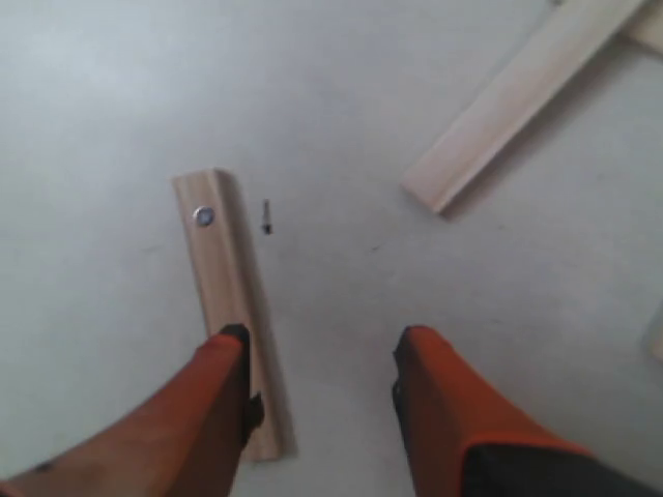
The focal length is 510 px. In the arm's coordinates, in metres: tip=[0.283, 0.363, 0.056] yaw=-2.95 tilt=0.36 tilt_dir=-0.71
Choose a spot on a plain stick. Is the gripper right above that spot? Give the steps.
Plain stick: at (518, 104)
Going straight down, the gripper lands at: (367, 302)
Offset right in the image ≈ 0.049 m
Offset up in the image ≈ 0.070 m
Image right, in the arm's axes = (cos(yaw), sin(yaw)) = (cos(-2.95), sin(-2.95)) = (-0.982, -0.190)
Image up, in the arm's axes = (-sin(yaw), cos(yaw)) = (0.190, -0.982)
Move = offset right × image right + offset up × image up = 0.049 × (-0.982, -0.190) + 0.070 × (0.190, -0.982) = (-0.035, -0.078) m
Target = tip + move = (0.283, 0.363) + (-0.035, -0.078) = (0.248, 0.285) m
Distance to move = √((-0.035)² + (-0.078)²) = 0.085 m
Lined up (within 0.02 m)? 0.085 ≥ 0.02, so no
